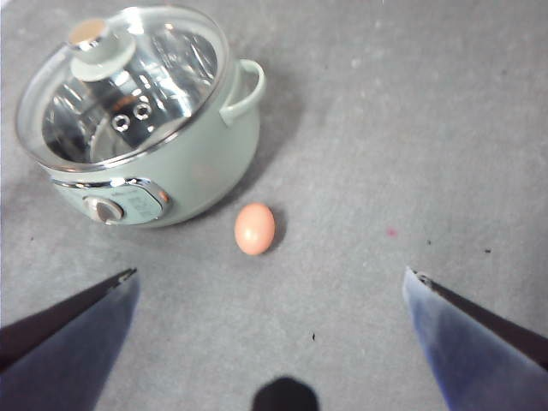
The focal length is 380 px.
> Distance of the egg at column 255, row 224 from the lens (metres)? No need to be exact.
Approx. 0.40 m
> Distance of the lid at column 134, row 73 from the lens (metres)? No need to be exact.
Approx. 0.46 m
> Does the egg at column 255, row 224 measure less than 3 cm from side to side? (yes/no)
No
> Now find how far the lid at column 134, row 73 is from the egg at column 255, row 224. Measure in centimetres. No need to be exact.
Approx. 24 cm
